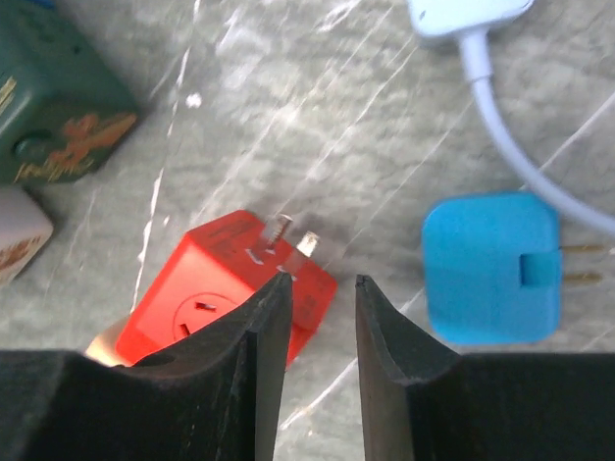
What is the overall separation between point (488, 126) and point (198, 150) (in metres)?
0.13

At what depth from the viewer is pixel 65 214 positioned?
0.765 ft

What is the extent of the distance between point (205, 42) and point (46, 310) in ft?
0.57

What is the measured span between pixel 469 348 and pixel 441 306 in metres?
0.04

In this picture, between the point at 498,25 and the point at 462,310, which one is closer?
the point at 498,25

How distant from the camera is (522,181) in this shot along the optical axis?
0.587ft

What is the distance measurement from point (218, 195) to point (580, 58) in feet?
0.56

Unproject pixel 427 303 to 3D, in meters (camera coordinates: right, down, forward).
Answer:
(0.053, 0.032, 0.183)

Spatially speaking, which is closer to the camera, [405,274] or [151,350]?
[151,350]

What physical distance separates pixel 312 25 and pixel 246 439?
167mm

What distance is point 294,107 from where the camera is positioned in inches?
7.66

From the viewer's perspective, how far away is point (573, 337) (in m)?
0.19

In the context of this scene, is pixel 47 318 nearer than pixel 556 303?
No

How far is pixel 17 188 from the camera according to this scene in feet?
0.73

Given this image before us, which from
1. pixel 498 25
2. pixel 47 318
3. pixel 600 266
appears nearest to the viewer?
pixel 498 25

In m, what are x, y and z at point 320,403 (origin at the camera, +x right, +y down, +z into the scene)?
(0.007, 0.091, 0.223)

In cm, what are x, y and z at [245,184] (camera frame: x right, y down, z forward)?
(-2.9, -2.2, 20.7)

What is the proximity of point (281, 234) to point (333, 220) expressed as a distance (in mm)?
25

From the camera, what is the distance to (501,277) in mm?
173

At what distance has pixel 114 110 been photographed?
189 mm

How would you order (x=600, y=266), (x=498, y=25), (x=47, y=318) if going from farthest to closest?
1. (x=47, y=318)
2. (x=600, y=266)
3. (x=498, y=25)

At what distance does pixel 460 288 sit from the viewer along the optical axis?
0.583 ft

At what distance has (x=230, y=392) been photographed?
6.9cm
